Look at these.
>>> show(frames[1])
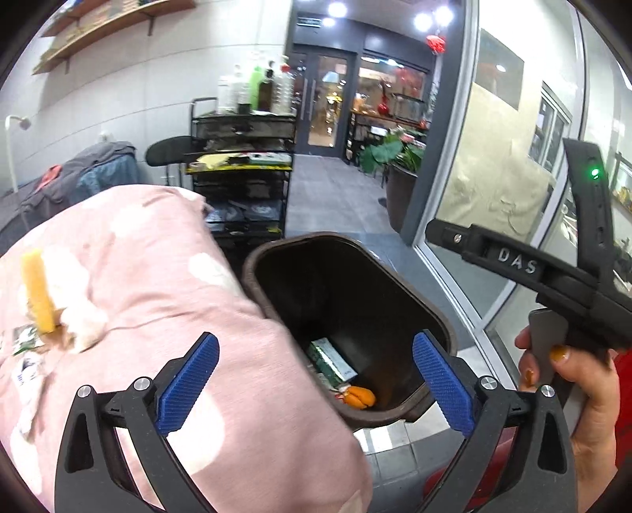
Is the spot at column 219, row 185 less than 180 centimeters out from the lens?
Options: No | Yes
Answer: Yes
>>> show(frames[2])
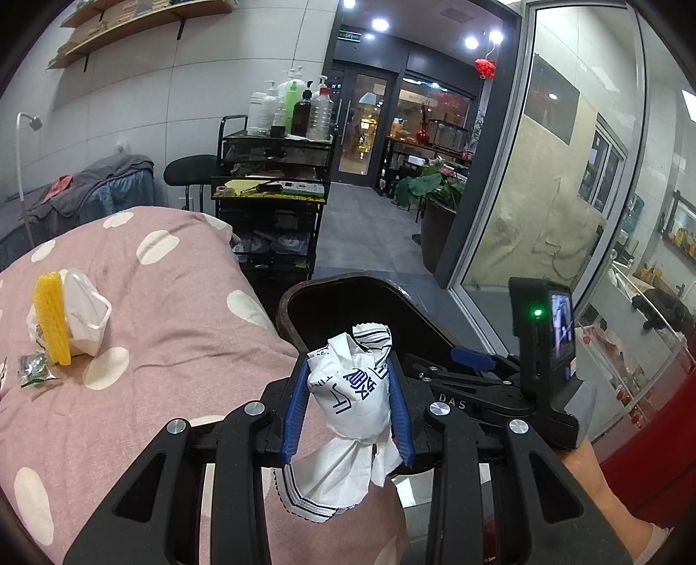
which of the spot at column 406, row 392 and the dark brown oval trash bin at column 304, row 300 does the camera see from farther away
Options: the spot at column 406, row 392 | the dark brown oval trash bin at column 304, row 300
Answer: the dark brown oval trash bin at column 304, row 300
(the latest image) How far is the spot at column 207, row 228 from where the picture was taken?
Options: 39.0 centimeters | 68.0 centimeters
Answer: 39.0 centimeters
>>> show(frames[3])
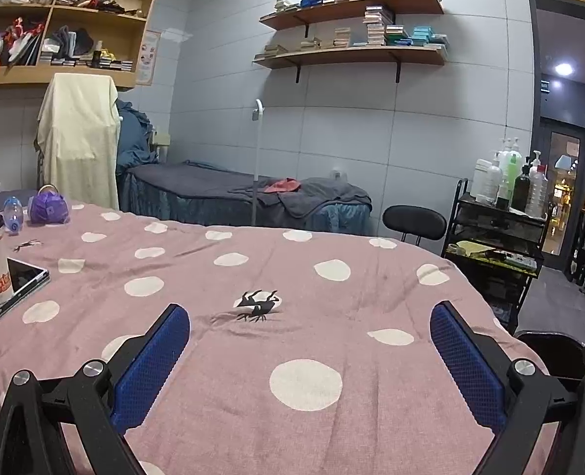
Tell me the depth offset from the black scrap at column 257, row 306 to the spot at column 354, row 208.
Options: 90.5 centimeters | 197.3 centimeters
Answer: 90.5 centimeters
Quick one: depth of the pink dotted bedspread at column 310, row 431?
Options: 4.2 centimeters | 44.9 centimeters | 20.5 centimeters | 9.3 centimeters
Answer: 20.5 centimeters
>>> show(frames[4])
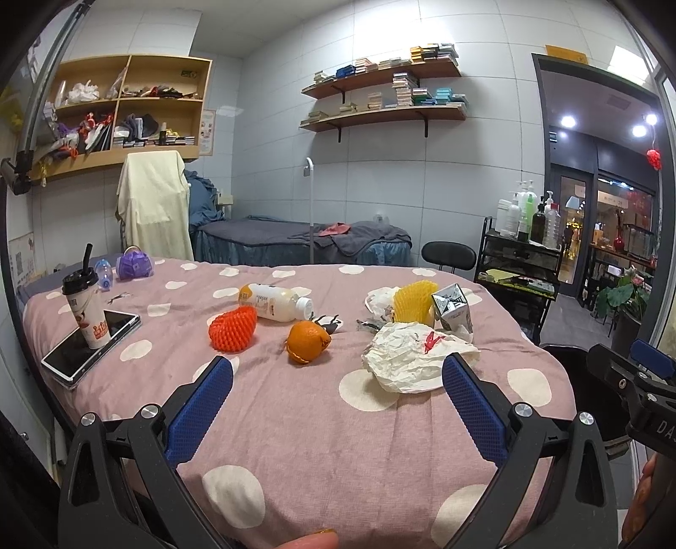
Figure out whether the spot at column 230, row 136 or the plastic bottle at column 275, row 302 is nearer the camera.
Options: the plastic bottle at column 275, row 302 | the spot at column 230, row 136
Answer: the plastic bottle at column 275, row 302
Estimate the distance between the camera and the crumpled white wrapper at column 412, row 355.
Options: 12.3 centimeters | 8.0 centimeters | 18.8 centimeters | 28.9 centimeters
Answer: 28.9 centimeters
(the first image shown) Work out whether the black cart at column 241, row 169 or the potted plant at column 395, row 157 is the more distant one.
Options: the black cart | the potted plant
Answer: the potted plant
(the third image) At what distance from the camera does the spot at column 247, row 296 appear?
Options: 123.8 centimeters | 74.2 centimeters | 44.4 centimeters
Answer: 44.4 centimeters
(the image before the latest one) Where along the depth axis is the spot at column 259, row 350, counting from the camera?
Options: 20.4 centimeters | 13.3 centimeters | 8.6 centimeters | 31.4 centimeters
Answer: 31.4 centimeters
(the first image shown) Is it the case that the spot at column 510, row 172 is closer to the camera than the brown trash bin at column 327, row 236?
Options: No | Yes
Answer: No
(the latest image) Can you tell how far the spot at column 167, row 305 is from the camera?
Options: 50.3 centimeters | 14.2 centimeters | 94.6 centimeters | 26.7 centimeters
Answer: 50.3 centimeters
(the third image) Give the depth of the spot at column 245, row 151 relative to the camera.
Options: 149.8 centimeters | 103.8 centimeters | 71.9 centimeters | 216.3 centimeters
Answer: 216.3 centimeters
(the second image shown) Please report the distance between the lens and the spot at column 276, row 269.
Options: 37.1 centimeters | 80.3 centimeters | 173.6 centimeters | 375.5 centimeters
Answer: 80.3 centimeters
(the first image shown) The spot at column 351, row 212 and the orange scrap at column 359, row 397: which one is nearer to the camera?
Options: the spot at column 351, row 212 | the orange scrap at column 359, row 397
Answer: the orange scrap at column 359, row 397
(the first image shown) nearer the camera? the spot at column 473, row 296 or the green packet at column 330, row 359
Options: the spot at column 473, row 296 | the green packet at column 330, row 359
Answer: the green packet at column 330, row 359
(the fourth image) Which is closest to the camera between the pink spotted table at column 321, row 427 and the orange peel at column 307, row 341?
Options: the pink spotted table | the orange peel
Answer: the pink spotted table
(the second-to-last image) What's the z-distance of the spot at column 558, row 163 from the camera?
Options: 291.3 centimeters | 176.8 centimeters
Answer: 291.3 centimeters
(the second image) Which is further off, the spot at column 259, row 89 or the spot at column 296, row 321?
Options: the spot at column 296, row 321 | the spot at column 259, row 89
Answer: the spot at column 259, row 89
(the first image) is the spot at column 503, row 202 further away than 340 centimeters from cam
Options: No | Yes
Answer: No
